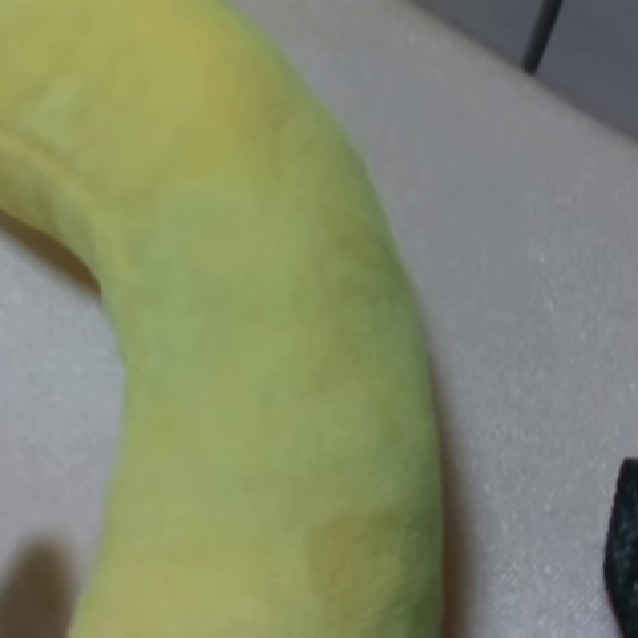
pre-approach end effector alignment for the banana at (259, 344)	Left 0.4 cm; up 3.2 cm.
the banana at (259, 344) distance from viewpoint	10.0 cm.
